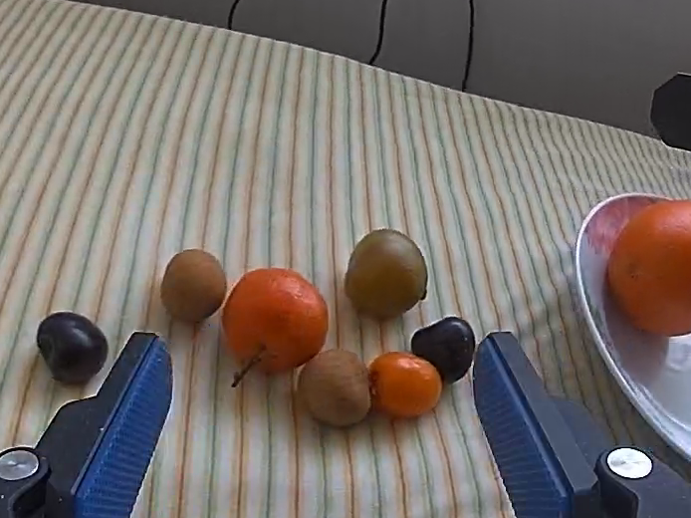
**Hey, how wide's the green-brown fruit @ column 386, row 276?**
About 3.4 cm

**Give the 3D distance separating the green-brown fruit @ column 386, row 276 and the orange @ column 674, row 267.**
About 13.0 cm

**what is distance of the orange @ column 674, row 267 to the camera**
About 23.5 cm

